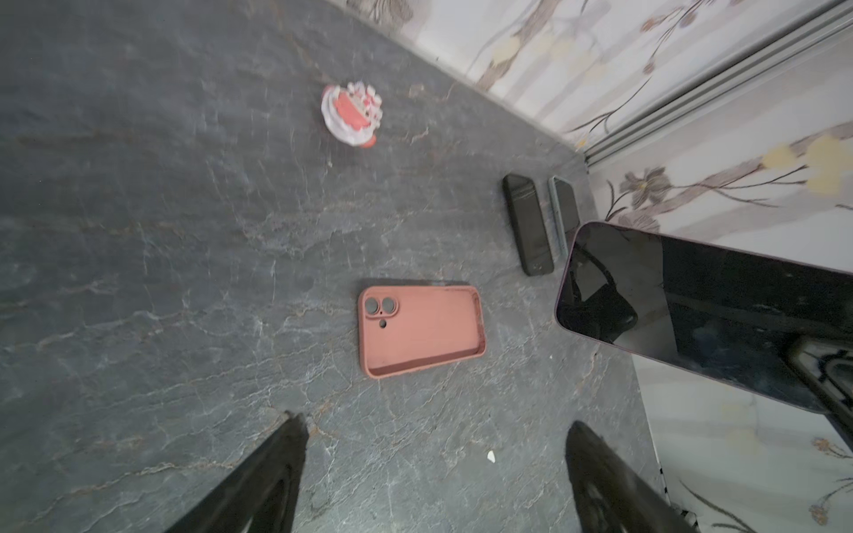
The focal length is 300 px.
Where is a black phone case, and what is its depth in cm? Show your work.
Position in the image: (528, 224)
Opposite edges: (516, 175), (539, 275)
Span in pixels = √((539 − 516)² + (275 − 175)²) = 103 px
Actual span ≈ 14.9 cm
Depth = focal length × actual span / span in pixels = 300 × 14.9 / 103 = 43.4 cm
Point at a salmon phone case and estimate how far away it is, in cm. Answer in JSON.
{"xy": [419, 324], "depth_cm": 30.0}
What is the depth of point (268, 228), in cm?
23.7
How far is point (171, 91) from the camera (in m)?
0.220
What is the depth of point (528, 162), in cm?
52.6
